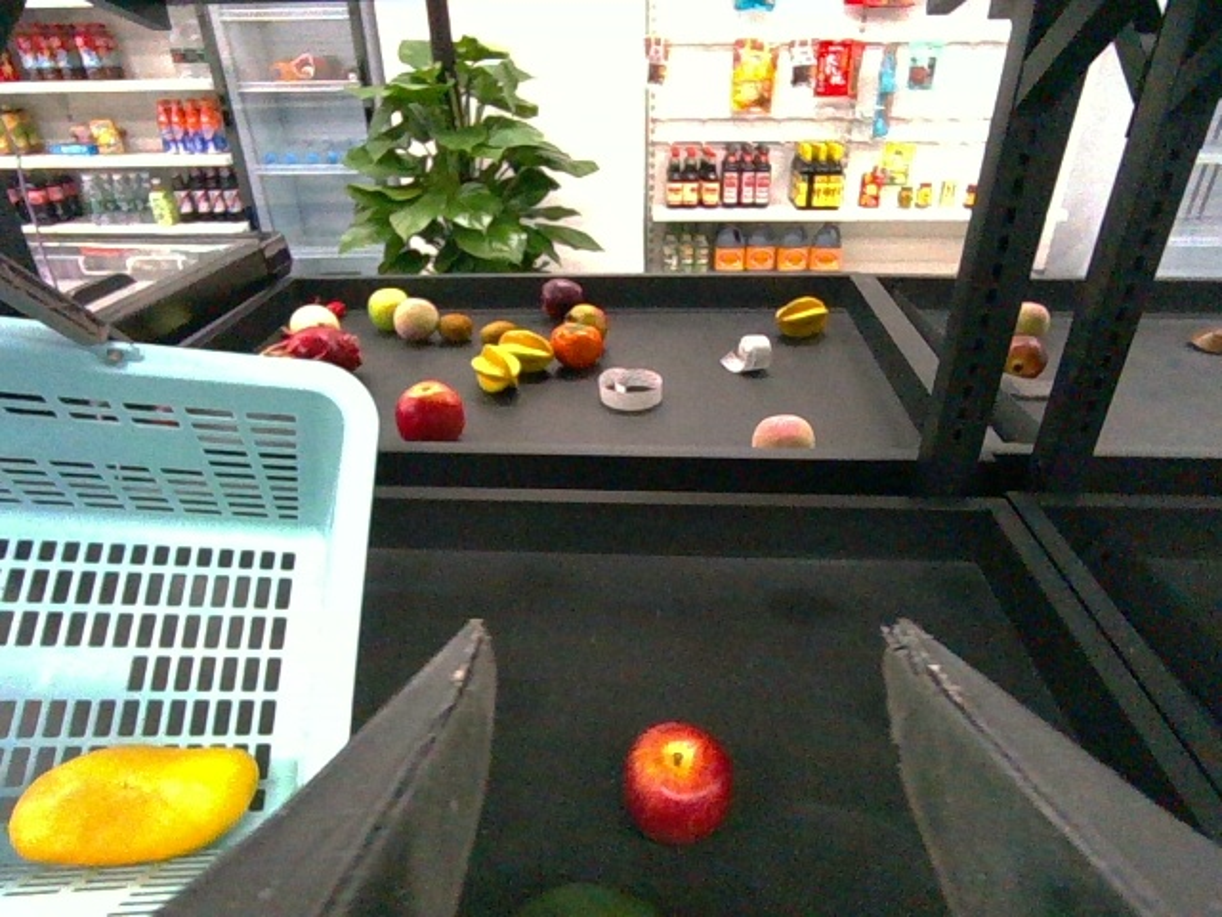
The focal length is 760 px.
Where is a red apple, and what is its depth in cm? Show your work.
Position in the image: (678, 780)
Edge pixels: (678, 723), (678, 843)
Span in the image = 843 − 723 = 120 px
Real span ≈ 8.0 cm
Depth = focal length × real span ÷ span in the image = 760 × 8.0 ÷ 120 = 50.7 cm
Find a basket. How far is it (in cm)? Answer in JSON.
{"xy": [174, 554], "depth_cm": 50.2}
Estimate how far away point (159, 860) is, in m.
0.402
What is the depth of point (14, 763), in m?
0.441
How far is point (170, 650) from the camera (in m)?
0.482
